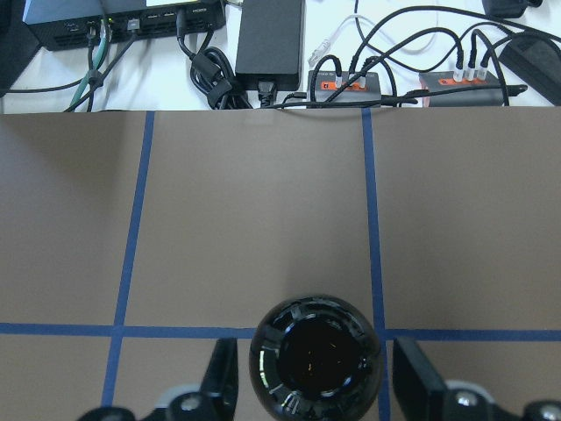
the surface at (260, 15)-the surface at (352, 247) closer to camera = The surface at (352, 247).
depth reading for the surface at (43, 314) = 0.381 m.
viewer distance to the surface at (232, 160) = 0.429 m.
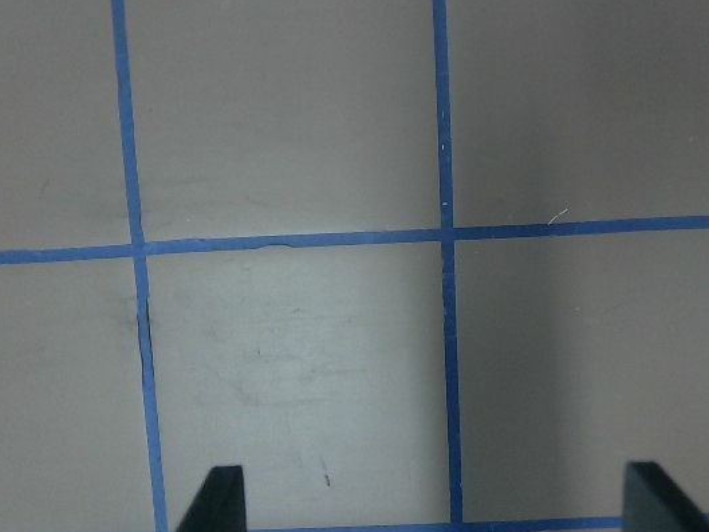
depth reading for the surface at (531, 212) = 0.469 m.
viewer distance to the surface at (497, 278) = 0.477 m.
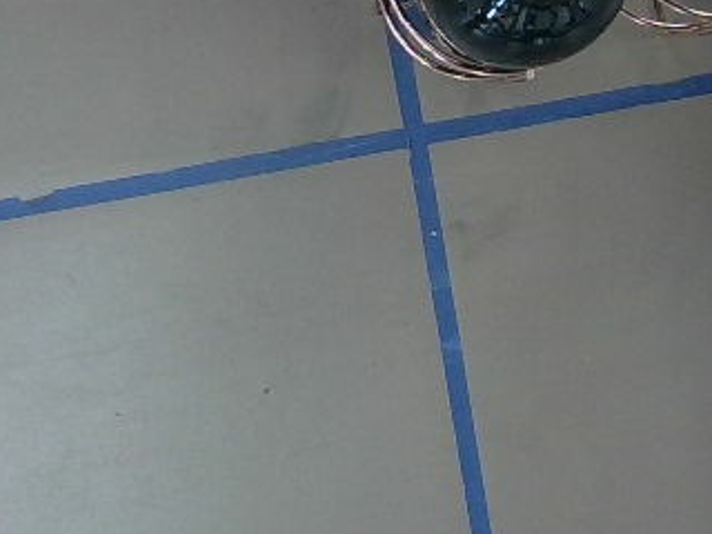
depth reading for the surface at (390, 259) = 0.499 m.
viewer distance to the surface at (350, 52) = 0.483 m.
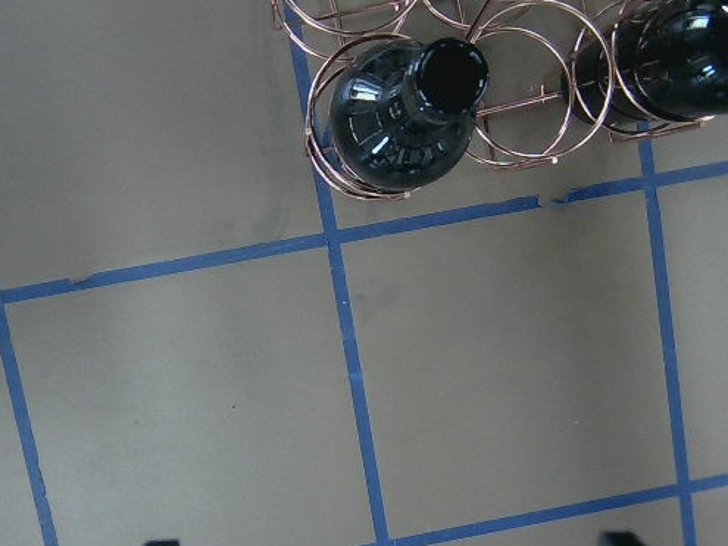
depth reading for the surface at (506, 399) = 0.515 m.
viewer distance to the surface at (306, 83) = 0.482 m.
